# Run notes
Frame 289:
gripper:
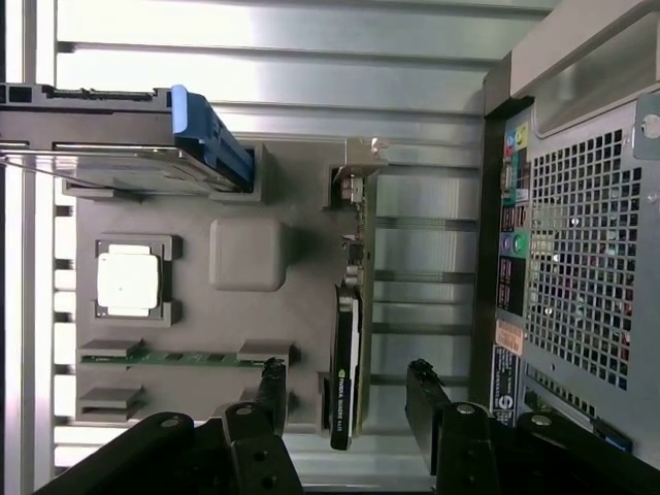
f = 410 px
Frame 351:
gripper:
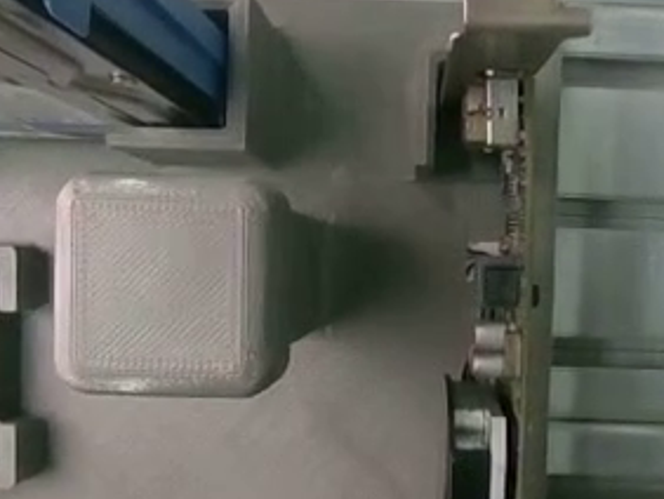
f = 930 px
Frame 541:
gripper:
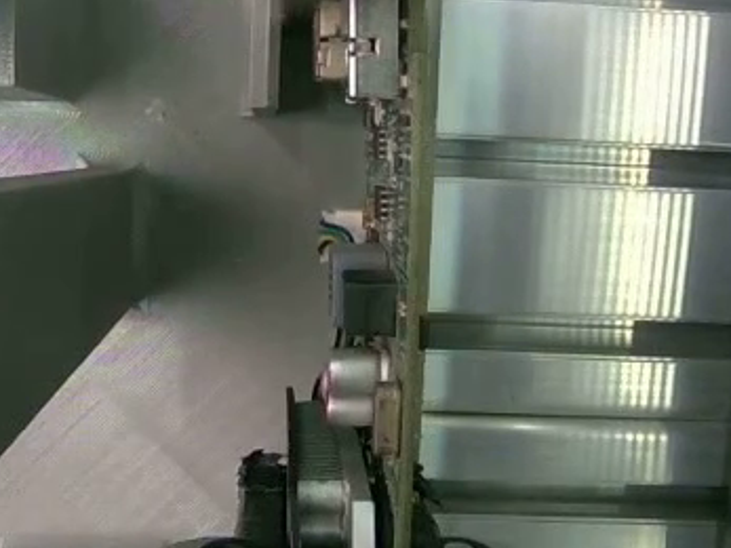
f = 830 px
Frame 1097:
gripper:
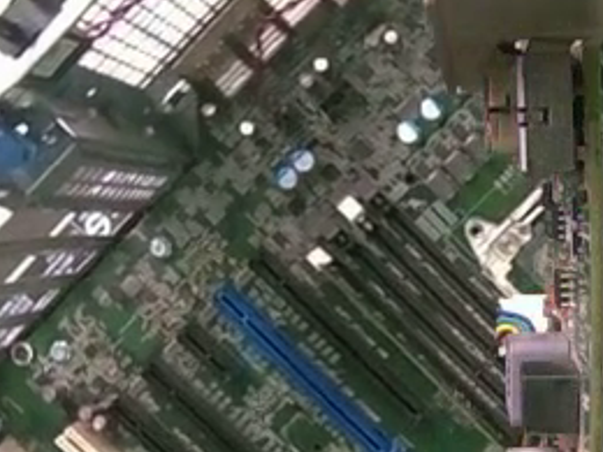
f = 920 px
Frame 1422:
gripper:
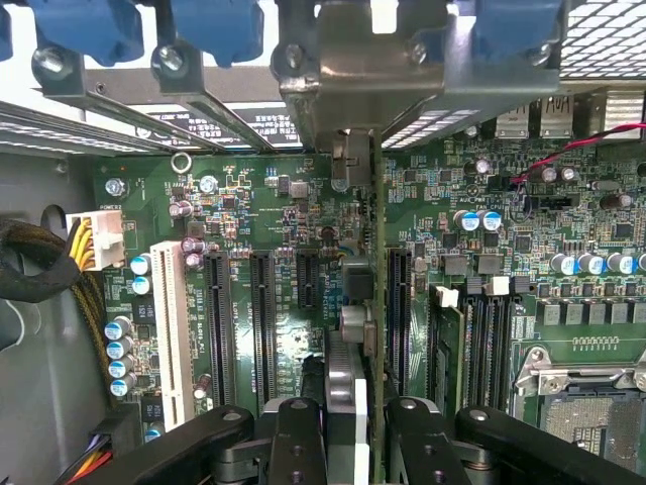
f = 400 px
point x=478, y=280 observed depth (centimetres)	17
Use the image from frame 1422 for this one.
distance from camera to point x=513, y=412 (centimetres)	19
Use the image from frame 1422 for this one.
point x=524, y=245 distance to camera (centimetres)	18
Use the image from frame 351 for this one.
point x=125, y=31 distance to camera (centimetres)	17
